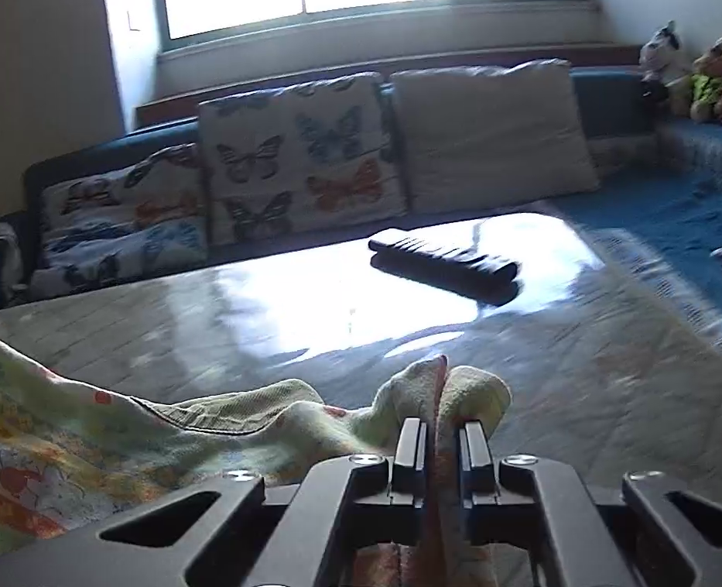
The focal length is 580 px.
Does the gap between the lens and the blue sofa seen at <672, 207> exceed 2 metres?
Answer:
No.
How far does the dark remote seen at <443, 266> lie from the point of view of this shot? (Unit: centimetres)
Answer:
50.0 centimetres.
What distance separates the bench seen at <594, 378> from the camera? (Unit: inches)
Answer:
13.1 inches.
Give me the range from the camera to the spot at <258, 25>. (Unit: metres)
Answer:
2.475 metres.
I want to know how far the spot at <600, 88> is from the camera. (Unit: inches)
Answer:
69.9 inches.
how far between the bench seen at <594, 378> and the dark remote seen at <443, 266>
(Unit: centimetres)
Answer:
19.7 centimetres.
